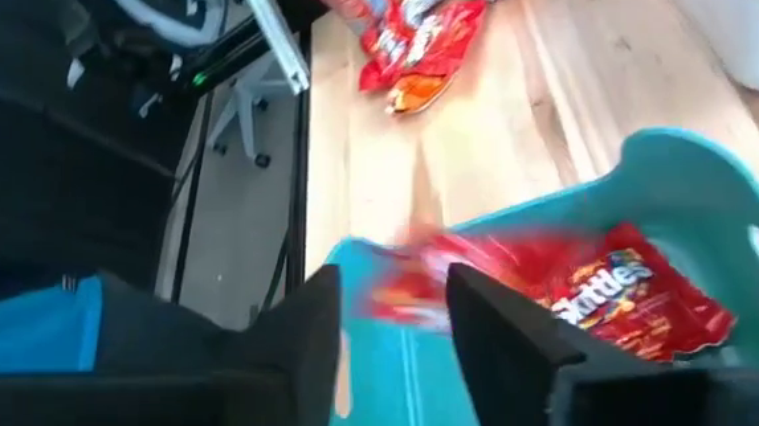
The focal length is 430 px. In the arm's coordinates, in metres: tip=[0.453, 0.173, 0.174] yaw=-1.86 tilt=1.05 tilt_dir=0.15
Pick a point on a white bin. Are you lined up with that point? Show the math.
White bin: at (731, 13)
Going straight down, the gripper lands at: (573, 378)
Error right in the image ≈ 0.119 m
Error up in the image ≈ 0.141 m
Image right, in the arm's axes = (cos(yaw), sin(yaw)) = (cos(-1.86), sin(-1.86)) = (-0.285, -0.958)
Image up, in the arm's axes = (-sin(yaw), cos(yaw)) = (0.958, -0.285)
Move = error right * image right + error up * image up = 0.119 * (-0.285, -0.958) + 0.141 * (0.958, -0.285) = (0.101, -0.154) m
Target = tip + move = (0.453, 0.173) + (0.101, -0.154) = (0.554, 0.019) m
Distance to move = sqrt(0.101^2 + (-0.154)^2) = 0.184 m
Lined up (within 0.02 m)? 0.184 >= 0.02, so no
